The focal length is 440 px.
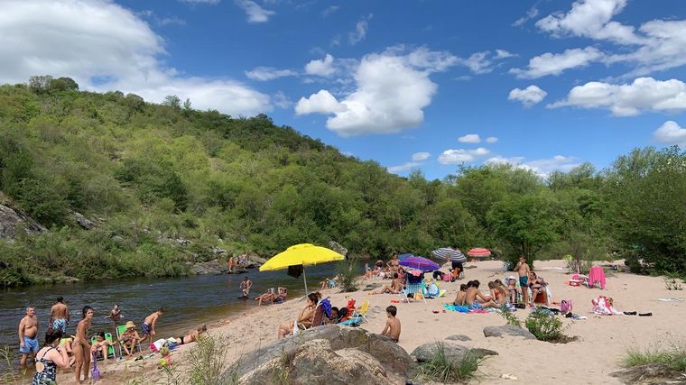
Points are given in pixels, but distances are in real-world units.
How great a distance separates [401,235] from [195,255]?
30765 millimetres

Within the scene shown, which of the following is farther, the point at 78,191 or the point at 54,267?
the point at 78,191

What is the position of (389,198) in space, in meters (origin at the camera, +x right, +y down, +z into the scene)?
(7.37, 1.00, 69.50)

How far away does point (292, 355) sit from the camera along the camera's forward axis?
5.39 m

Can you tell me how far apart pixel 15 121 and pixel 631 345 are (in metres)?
76.5

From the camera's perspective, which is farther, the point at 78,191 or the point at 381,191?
the point at 381,191

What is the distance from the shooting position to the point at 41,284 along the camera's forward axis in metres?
25.2

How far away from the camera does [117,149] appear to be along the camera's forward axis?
7056cm

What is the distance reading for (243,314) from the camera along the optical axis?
1784 centimetres

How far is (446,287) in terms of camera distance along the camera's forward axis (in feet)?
65.6

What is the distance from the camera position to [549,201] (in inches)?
2164

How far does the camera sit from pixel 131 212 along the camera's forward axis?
4388 centimetres

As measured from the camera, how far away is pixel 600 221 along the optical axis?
27562 millimetres

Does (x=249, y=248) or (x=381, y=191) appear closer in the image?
(x=249, y=248)

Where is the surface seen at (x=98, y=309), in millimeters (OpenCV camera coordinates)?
(-10143, 4875, 18219)

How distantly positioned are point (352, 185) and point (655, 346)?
65460mm

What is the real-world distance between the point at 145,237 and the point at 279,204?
24743mm

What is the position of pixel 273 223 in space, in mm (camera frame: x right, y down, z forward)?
(-9286, 4074, 58219)

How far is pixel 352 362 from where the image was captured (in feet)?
18.0

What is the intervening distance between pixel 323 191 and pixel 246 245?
57.7 ft

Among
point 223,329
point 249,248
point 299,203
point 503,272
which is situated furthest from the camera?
point 299,203

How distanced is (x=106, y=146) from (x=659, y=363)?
75347 millimetres

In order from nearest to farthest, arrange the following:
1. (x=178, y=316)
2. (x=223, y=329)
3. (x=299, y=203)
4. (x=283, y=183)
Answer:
(x=223, y=329) < (x=178, y=316) < (x=299, y=203) < (x=283, y=183)
